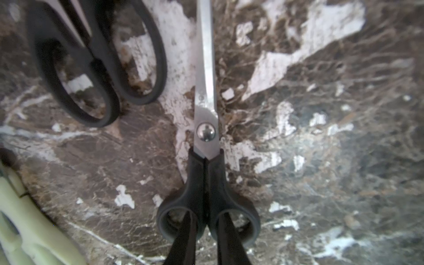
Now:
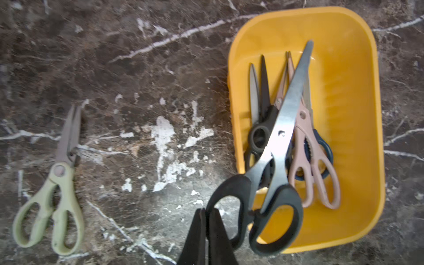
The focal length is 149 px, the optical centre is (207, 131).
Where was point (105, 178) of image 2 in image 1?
[79, 187]
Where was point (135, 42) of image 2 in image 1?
out of view
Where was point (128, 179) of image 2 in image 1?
[122, 187]
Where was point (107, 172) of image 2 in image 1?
[75, 175]
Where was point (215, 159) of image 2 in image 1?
[347, 121]
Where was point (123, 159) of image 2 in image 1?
[95, 148]
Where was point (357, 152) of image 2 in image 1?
out of view
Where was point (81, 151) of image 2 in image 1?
[7, 140]
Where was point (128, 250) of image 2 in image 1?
out of view
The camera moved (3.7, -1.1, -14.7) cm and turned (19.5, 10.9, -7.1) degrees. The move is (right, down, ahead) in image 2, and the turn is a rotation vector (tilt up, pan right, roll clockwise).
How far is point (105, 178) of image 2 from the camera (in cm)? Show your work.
In image 1: (79, 187)
Lens distortion: small
With the camera's turn undone = (79, 187) rotated by (-19.5, -10.9, 7.1) degrees = (-38, 254)
Disparity in x = -38 - 105 = -143 px
Pixels from centre = -38 - 207 = -245 px
Depth = (focal length · move right - pixels from centre · move ahead) / disparity = (149 · 3.7 - (-245) · (-14.7)) / (-143) = (551.3 - 3601.5) / (-143) = -3050.2 / (-143) = 21.3 cm
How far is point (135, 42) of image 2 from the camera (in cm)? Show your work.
In image 1: out of view, so can't triangulate
Estimated depth ≈ 20.9 cm
